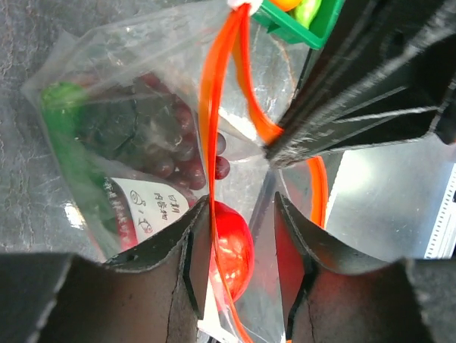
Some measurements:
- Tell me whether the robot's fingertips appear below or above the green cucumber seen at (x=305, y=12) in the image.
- below
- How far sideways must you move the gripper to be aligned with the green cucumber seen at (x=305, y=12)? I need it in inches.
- right 3.0 inches
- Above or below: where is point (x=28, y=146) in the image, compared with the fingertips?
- above
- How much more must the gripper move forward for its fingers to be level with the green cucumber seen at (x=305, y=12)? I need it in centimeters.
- ~29.9 centimeters
